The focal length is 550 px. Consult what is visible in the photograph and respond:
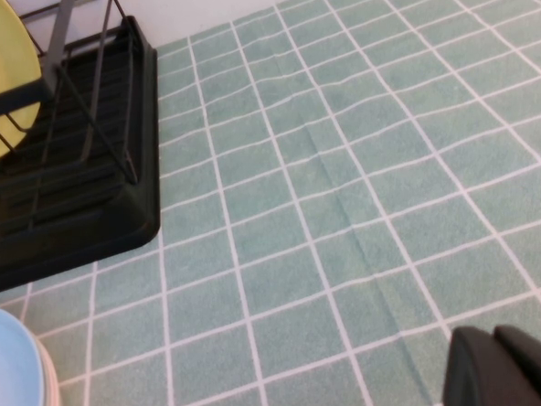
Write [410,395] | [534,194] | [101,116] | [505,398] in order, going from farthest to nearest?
[101,116]
[534,194]
[410,395]
[505,398]

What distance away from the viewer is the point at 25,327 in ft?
1.071

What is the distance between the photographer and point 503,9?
48.3 centimetres

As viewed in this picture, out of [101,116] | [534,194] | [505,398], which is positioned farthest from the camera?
[101,116]

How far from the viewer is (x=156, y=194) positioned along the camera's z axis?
0.423 meters

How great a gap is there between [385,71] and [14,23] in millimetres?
304

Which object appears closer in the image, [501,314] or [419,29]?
[501,314]

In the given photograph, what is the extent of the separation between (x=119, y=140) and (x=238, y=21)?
225 millimetres

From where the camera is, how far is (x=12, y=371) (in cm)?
32.4

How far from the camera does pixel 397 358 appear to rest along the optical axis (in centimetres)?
29.3

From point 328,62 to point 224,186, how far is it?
0.163m

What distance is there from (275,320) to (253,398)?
1.88 inches

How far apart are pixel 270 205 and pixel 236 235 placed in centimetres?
3.4

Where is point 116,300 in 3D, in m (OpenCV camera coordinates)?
(-0.102, 0.065, 0.364)

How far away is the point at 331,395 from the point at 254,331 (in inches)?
2.36

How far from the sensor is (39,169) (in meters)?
0.461

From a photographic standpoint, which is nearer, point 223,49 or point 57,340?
point 57,340

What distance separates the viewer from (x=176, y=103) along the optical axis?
0.514 meters

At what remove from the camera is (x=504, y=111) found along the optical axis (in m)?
0.397

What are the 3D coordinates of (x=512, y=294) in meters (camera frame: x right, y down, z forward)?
(0.130, 0.050, 0.302)

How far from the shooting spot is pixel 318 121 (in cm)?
44.4

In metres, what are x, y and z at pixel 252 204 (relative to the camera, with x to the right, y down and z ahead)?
(-0.013, 0.001, 0.398)
